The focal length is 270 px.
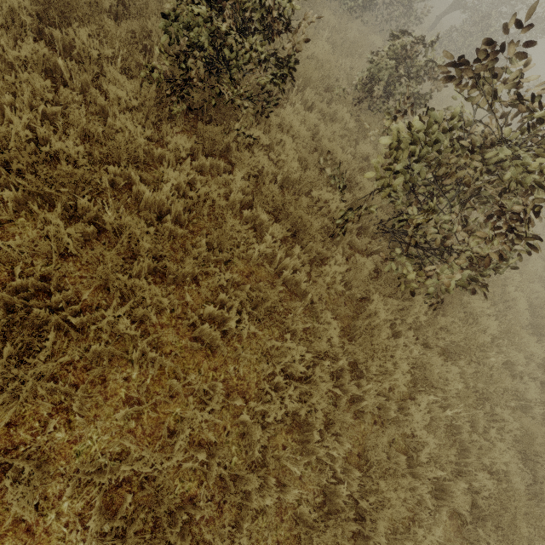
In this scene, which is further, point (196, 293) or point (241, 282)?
point (241, 282)

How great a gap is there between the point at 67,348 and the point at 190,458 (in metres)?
1.67

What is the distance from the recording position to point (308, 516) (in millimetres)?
3055

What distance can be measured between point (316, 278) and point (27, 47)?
482 cm

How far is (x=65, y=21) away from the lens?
409 centimetres

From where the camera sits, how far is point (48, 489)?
228cm

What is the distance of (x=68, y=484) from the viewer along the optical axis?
92.1 inches

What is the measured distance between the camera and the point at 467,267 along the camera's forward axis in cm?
463

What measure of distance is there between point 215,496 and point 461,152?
494 centimetres

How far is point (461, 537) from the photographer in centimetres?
379

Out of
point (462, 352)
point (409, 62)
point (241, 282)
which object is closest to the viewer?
point (241, 282)

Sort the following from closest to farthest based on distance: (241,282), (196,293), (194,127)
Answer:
(196,293) → (241,282) → (194,127)

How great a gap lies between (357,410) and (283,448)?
1274 millimetres

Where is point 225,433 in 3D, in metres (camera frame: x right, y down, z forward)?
(-0.53, 1.79, 3.04)

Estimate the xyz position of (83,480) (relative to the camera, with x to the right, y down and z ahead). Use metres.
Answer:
(-1.66, 1.82, 2.39)

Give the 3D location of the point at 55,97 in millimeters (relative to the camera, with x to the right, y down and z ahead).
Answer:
(-2948, -2381, 3707)

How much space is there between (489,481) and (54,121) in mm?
7709

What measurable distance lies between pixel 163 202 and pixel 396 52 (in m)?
6.78

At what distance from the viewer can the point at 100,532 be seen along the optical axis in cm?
230

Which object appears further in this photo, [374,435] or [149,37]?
[149,37]

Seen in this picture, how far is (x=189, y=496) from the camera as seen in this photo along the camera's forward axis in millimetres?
2666

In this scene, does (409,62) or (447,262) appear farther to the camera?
(409,62)

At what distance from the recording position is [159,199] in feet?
11.6
